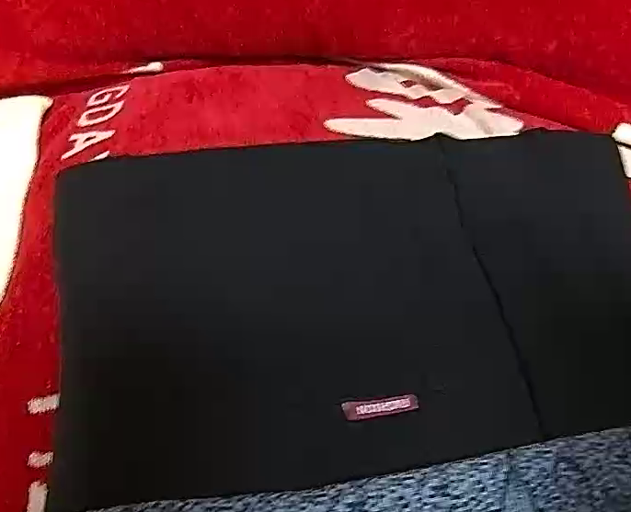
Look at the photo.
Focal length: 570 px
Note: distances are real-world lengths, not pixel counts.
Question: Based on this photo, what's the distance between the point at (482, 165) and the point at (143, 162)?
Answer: ~14.7 cm

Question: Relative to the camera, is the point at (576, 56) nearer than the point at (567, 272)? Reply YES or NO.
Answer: NO

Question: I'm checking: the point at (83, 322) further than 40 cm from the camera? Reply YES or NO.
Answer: NO

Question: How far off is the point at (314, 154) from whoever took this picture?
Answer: ~24.1 cm

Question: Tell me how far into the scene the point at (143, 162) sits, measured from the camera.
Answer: ~23.7 cm

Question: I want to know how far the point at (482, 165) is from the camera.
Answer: ~24.3 cm

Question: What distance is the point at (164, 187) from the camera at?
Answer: ~22.3 cm

